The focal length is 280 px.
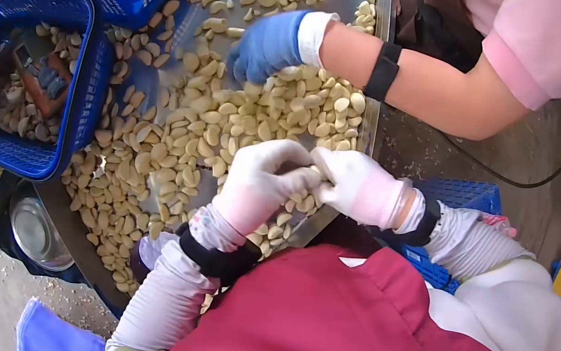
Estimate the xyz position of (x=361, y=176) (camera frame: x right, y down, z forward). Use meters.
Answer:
(0.089, 0.001, 0.299)

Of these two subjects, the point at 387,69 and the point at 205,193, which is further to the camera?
the point at 205,193

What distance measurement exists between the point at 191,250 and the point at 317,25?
28.4 cm

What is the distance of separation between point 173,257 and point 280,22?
300mm

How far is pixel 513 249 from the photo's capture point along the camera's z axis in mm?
250

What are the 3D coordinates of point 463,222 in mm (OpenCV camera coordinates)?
(218, 59, 281)

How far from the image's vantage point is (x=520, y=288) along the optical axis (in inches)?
5.94

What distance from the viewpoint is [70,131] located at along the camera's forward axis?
9.81 inches

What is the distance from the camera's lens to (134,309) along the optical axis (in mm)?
274

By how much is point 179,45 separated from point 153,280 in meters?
0.352

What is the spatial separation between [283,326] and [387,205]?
0.594 ft

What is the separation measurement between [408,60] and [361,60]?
0.167ft

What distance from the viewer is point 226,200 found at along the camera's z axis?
1.000 feet

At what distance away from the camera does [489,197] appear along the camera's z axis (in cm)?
88.1

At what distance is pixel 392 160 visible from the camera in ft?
4.461

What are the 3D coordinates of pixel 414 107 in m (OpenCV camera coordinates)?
(0.142, -0.071, 0.268)

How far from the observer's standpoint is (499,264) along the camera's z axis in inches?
9.93

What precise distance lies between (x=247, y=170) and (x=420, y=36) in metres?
0.343

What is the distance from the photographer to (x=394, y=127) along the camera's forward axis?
130.6 centimetres
